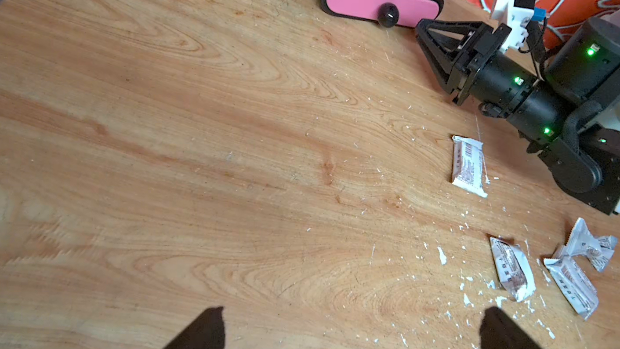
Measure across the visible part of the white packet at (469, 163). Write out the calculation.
Real span ≈ 7.7 cm
Endpoints: (469, 191), (470, 138)
Apparent span = sqrt((470 - 469)^2 + (191 - 138)^2) = 53 px
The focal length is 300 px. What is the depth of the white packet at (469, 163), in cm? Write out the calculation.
Depth = focal length * real span / apparent span = 300 * 7.7 / 53 = 43.6 cm
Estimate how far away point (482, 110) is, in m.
0.365
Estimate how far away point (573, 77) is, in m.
0.300
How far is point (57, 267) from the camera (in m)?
0.214
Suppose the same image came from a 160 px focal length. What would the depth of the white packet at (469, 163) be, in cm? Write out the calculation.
Depth = focal length * real span / apparent span = 160 * 7.7 / 53 = 23.2 cm
